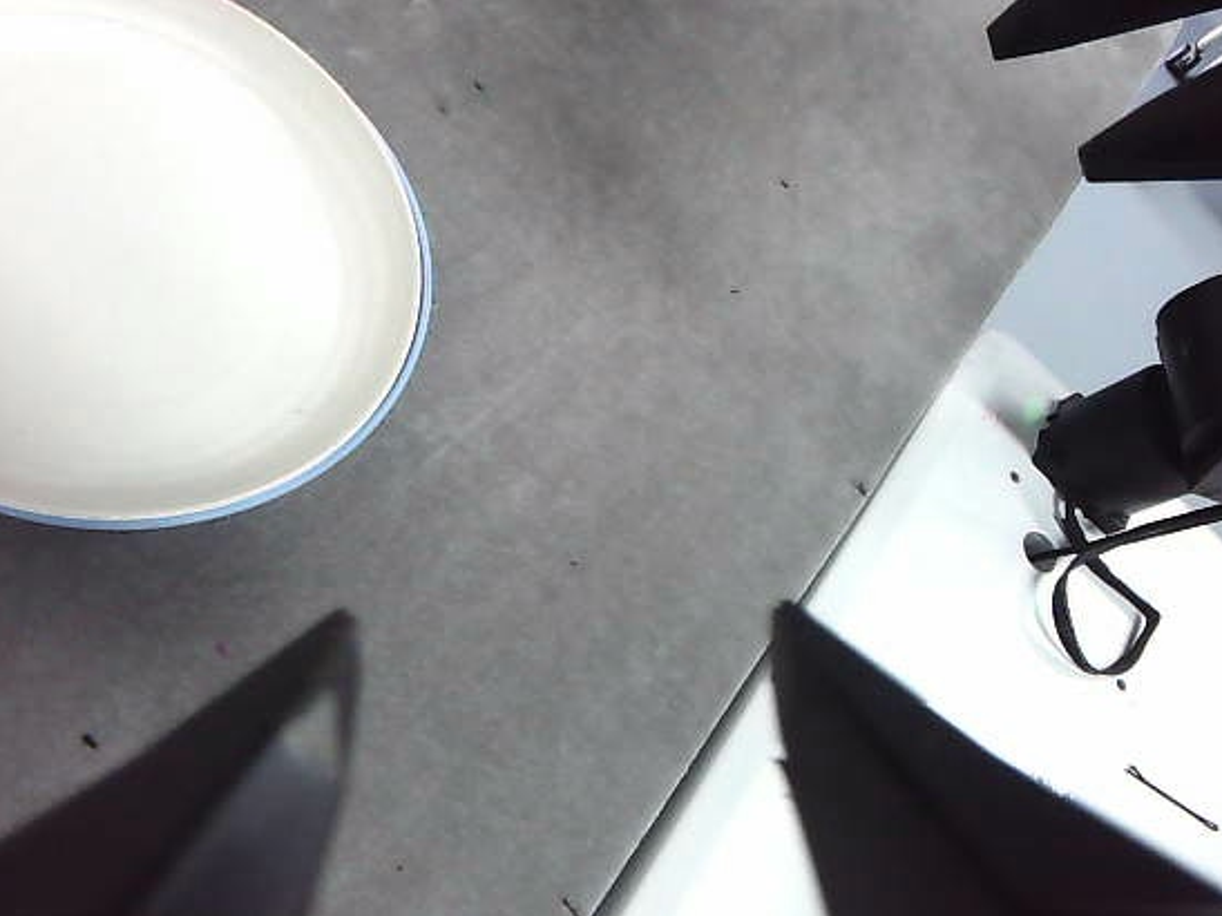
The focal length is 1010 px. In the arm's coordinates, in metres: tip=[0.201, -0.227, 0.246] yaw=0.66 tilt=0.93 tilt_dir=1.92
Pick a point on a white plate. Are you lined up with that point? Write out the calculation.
White plate: at (137, 273)
Going straight down, the gripper lands at: (291, 836)
Offset right in the image ≈ -0.074 m
Offset up in the image ≈ 0.148 m
Image right, in the arm's axes = (cos(yaw), sin(yaw)) = (cos(0.66), sin(0.66)) = (0.790, 0.613)
Image up, in the arm's axes = (-sin(yaw), cos(yaw)) = (-0.613, 0.790)
Move = offset right × image right + offset up × image up = -0.074 × (0.790, 0.613) + 0.148 × (-0.613, 0.790) = (-0.149, 0.072) m
Target = tip + move = (0.201, -0.227) + (-0.149, 0.072) = (0.052, -0.155) m
Length of the move = √((-0.149)² + 0.072²) = 0.165 m
Lined up (within 0.02 m)? 0.165 ≥ 0.02, so no
